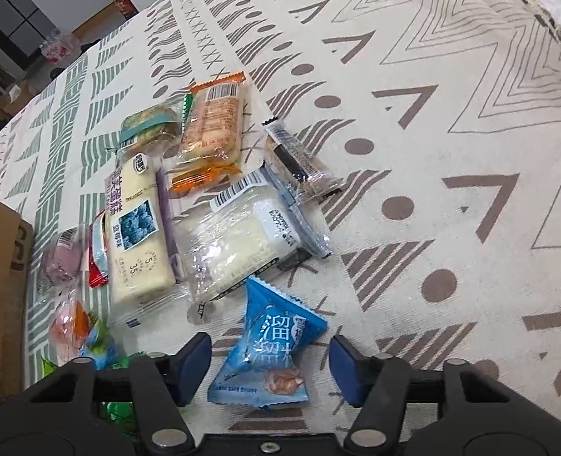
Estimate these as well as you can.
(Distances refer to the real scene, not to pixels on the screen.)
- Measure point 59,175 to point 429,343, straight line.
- 37.7 cm.
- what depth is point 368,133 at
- 19.6 cm.
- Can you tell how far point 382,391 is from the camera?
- 7.2 cm.
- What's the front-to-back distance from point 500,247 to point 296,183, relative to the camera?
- 4.1 cm.
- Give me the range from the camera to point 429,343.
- 13.3 cm.
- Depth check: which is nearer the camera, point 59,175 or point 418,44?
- Point 418,44.
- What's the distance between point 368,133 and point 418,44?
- 9.8 cm.
